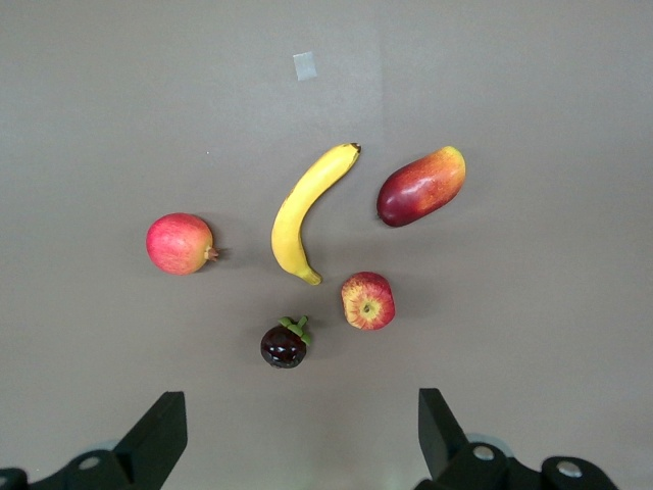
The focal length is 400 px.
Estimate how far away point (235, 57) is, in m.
0.477
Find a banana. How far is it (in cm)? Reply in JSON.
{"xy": [304, 208], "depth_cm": 48.4}
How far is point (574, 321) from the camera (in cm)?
55.0
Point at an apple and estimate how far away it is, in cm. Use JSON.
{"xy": [367, 300], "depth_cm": 48.2}
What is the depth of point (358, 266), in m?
0.537
